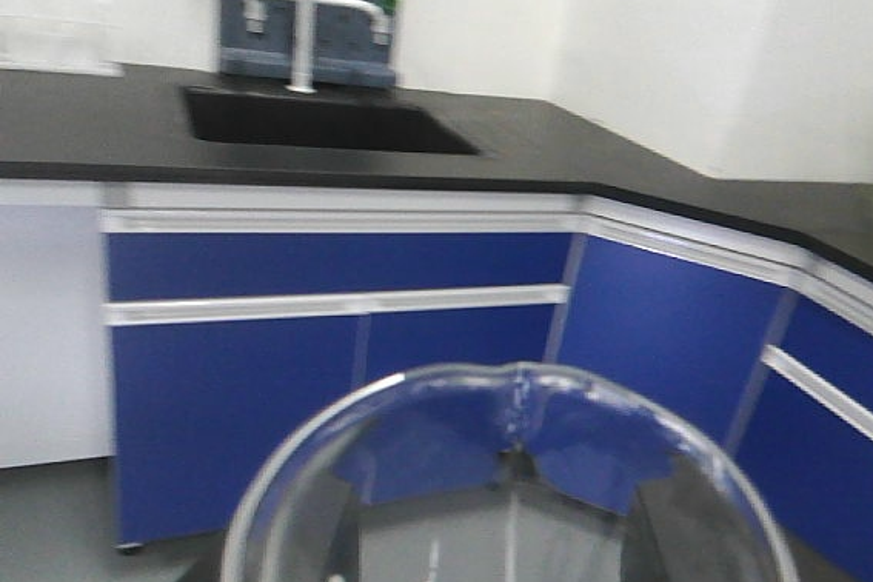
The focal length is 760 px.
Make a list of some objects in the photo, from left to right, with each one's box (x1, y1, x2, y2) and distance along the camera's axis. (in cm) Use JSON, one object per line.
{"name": "blue kitchen cabinet", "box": [108, 232, 571, 302], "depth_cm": 114.5}
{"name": "blue kitchen cabinet", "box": [112, 317, 356, 544], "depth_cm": 126.6}
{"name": "black sink", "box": [183, 86, 479, 156], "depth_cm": 154.7}
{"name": "blue kitchen cabinet", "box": [366, 305, 554, 380], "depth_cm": 137.2}
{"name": "blue kitchen cabinet", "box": [559, 239, 782, 440], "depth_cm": 139.2}

